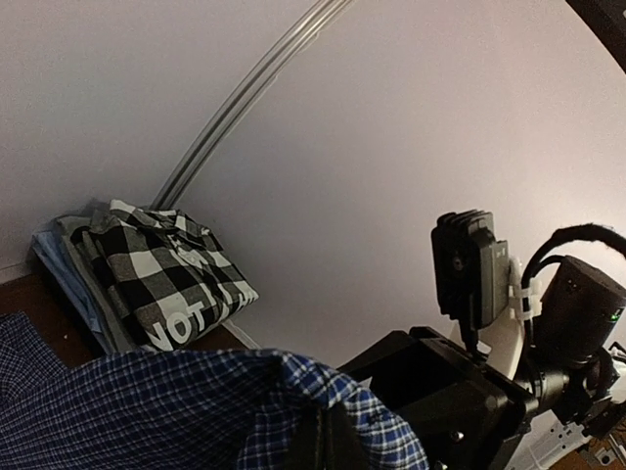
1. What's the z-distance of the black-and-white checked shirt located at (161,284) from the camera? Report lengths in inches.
Maybe 14.5 in.
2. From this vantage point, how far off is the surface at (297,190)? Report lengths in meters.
Looks like 0.563 m.
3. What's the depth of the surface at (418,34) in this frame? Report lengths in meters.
0.483 m.
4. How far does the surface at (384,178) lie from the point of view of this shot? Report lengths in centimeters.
Close to 53.7 cm.
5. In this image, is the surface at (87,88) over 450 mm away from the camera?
No.
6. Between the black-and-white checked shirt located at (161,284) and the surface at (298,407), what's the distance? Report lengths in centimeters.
Roughly 34.2 cm.
